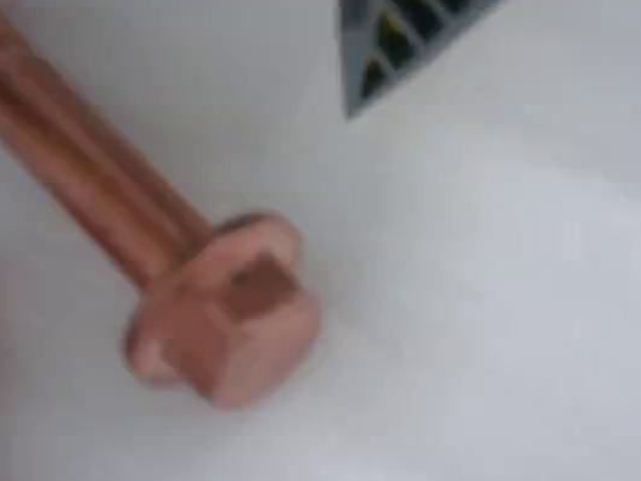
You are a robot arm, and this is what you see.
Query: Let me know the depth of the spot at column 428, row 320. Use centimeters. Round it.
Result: ~14 cm
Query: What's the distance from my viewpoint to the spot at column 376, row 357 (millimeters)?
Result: ~143 mm
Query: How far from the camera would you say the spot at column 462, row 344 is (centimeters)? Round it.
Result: ~14 cm
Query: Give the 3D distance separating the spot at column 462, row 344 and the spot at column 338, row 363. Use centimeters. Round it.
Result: ~3 cm
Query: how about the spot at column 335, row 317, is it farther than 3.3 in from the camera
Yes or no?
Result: yes
